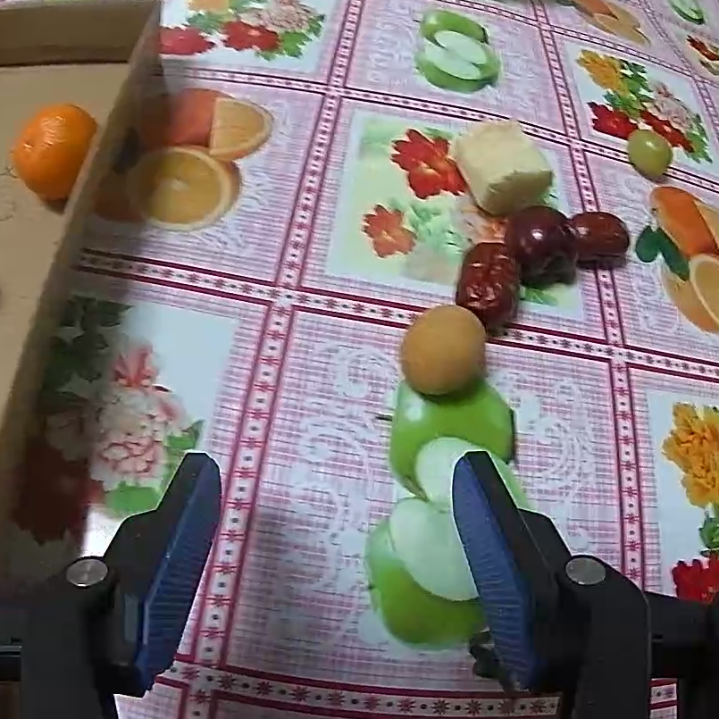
Query: On screen, relative to the fruit-print cloth near x=285, y=210, is the tan round fruit near x=444, y=346 up or down?
Result: down
Query: Which way, left or right, should the tan round fruit near x=444, y=346 be dragged across the image to reach the orange near x=52, y=146?
Result: left
Query: Quick check: is the tan round fruit near x=444, y=346 less than 6 centimeters wide? Yes or no?
Result: Yes
Query: which direction does the orange near x=52, y=146 need to be dragged to reach the fruit-print cloth near x=285, y=210, right or left?
Result: right
